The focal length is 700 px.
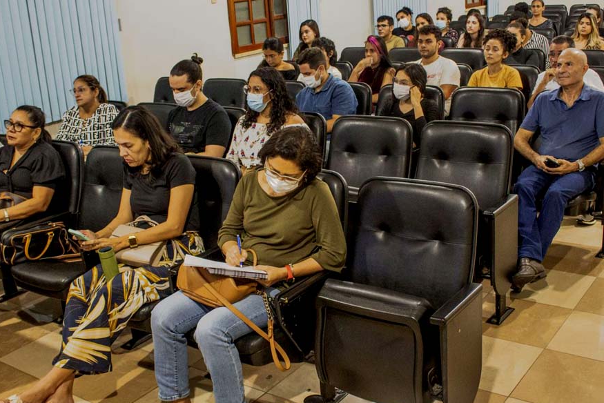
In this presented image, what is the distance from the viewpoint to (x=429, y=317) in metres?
2.28

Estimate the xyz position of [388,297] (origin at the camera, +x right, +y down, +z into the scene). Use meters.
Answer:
(0.29, 0.32, 2.33)

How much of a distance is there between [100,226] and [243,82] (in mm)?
2423

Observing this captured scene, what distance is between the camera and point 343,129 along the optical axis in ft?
13.0

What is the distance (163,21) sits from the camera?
23.9 feet

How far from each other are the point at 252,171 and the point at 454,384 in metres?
1.16

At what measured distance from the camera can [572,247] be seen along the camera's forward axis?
4188 millimetres

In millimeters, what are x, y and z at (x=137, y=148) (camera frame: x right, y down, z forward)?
(-733, -236, 3142)

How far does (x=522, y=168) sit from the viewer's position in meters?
4.24

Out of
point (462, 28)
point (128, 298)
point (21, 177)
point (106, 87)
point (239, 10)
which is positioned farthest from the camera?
point (462, 28)

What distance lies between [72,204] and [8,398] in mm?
1233

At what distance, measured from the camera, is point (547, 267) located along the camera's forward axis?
397cm

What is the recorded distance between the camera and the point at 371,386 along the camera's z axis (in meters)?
2.37

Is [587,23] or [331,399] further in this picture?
[587,23]

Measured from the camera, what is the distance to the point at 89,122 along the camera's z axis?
4.73 m

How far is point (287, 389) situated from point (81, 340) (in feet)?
2.83

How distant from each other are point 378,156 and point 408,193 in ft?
3.95

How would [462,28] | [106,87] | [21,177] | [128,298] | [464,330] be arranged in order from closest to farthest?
1. [464,330]
2. [128,298]
3. [21,177]
4. [106,87]
5. [462,28]

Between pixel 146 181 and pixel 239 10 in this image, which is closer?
pixel 146 181

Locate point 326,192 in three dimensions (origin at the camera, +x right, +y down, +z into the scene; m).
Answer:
(0.09, -0.03, 2.68)

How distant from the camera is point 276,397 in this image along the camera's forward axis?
2914mm

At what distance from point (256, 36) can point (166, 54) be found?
5.49ft

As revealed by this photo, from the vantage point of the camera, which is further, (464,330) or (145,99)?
(145,99)
